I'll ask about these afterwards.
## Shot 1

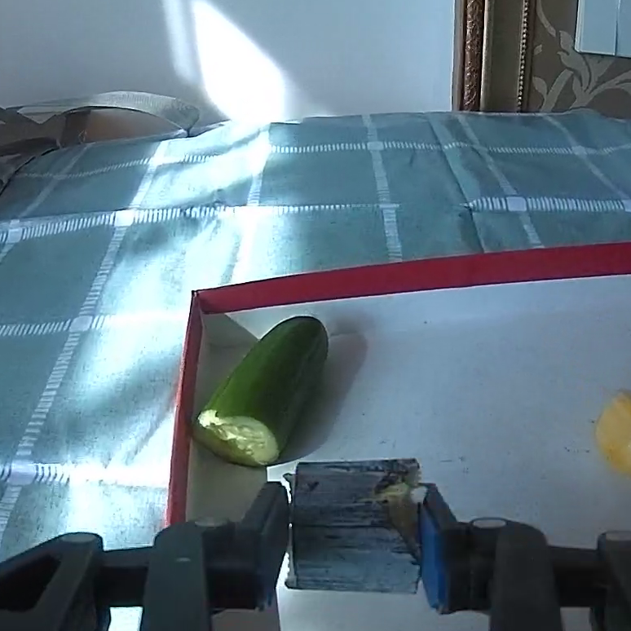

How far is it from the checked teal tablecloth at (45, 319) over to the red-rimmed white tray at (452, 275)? Roughly 22.9 cm
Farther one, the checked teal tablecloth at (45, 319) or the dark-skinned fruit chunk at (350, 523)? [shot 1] The checked teal tablecloth
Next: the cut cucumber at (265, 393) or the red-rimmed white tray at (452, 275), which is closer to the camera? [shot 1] The cut cucumber
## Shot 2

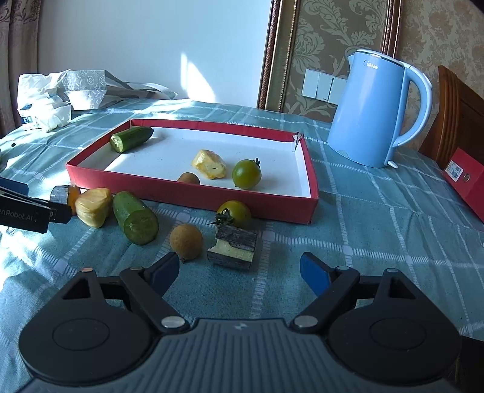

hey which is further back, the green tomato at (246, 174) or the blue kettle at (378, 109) The blue kettle
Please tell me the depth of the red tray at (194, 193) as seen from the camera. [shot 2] Roughly 22.8 cm
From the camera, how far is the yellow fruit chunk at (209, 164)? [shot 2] Roughly 28.0 cm
